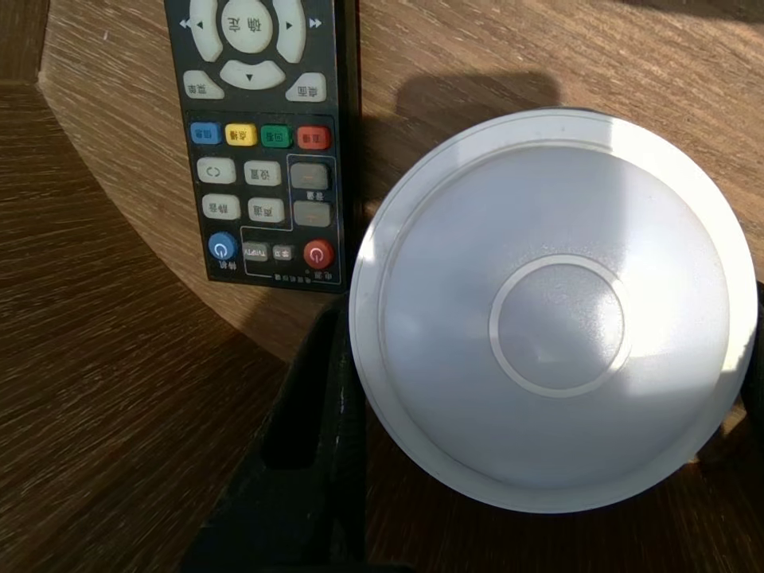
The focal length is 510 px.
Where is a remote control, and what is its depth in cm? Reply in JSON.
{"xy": [264, 50], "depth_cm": 13.1}
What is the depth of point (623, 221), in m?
0.081
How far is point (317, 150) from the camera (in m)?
0.138
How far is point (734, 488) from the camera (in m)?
0.156
